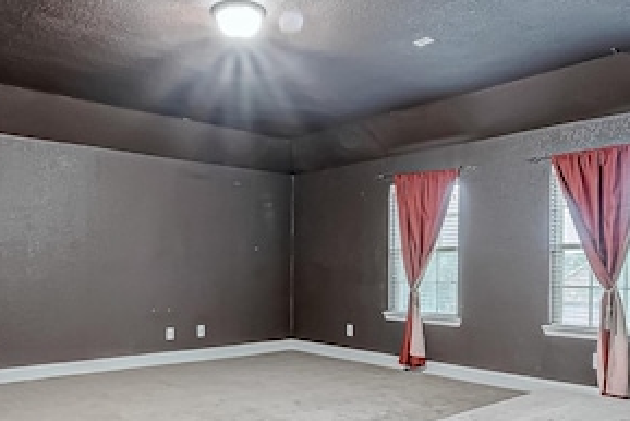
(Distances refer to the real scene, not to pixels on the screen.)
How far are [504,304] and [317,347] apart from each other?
2.52 metres

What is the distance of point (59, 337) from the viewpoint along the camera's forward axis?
5.59 meters

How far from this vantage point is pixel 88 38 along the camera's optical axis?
3.98 meters

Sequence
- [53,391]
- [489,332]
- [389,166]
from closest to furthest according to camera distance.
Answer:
[53,391], [489,332], [389,166]

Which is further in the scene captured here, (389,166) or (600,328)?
(389,166)

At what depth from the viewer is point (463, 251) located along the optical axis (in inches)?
237

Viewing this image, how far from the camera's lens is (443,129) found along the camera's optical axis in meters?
6.00

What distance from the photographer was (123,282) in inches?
241

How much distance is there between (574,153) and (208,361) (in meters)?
4.16

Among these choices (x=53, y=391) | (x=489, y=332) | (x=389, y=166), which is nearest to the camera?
(x=53, y=391)

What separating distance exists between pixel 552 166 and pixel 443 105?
1068 millimetres

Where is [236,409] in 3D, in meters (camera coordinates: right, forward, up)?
(-0.60, 4.39, -1.49)

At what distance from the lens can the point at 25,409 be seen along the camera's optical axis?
4174 millimetres

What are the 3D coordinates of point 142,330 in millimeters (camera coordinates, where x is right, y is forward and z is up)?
(-1868, 6249, -1300)

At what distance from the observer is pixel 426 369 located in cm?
609

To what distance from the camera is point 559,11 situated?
3.82 meters

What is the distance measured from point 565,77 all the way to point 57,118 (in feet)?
14.1

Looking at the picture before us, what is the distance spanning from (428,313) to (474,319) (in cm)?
54

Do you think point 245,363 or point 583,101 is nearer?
point 583,101

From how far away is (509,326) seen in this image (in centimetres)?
561

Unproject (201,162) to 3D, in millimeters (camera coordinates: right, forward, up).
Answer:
(-1343, 6935, 537)

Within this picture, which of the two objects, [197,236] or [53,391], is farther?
[197,236]

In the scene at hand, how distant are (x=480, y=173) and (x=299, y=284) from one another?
9.09 feet
